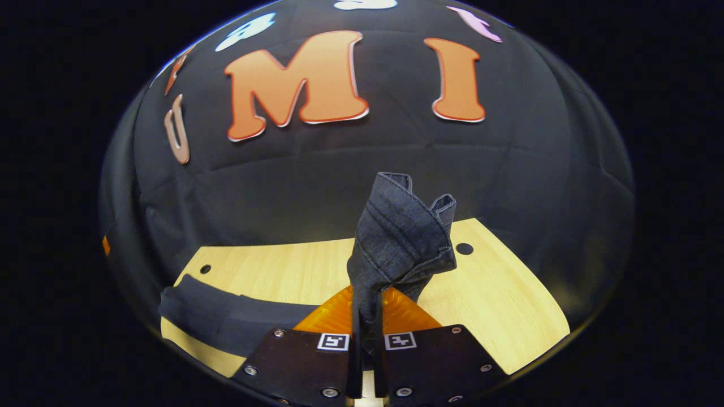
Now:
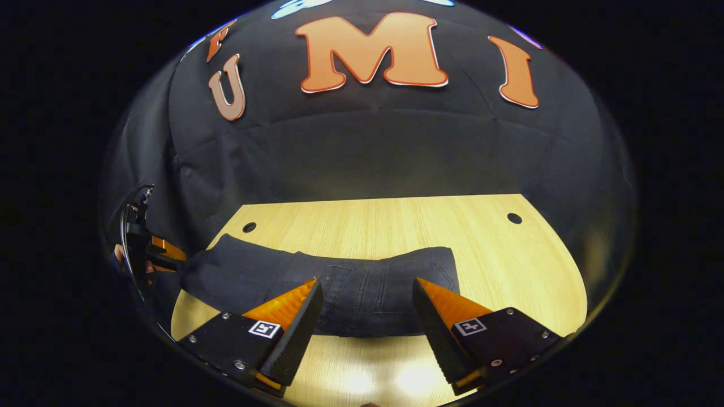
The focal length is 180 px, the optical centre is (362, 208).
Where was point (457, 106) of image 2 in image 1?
[382, 137]
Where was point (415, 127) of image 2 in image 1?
[339, 167]
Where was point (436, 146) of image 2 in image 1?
[365, 184]
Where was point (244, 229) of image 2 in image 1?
[201, 271]
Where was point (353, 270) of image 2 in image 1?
[285, 315]
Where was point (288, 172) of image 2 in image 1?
[233, 216]
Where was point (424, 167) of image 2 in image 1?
[356, 206]
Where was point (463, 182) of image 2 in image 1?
hidden
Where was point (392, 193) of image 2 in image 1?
[330, 234]
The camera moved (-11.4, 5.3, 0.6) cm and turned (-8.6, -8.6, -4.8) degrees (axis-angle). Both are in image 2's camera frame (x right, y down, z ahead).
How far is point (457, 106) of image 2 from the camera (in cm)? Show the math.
Match in image 1: (382, 137)
Lens distortion: too large to triangulate
Estimated depth ≈ 33.0 cm
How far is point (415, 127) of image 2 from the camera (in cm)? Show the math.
Match in image 1: (339, 167)
Lens distortion: too large to triangulate
Estimated depth ≈ 39.5 cm
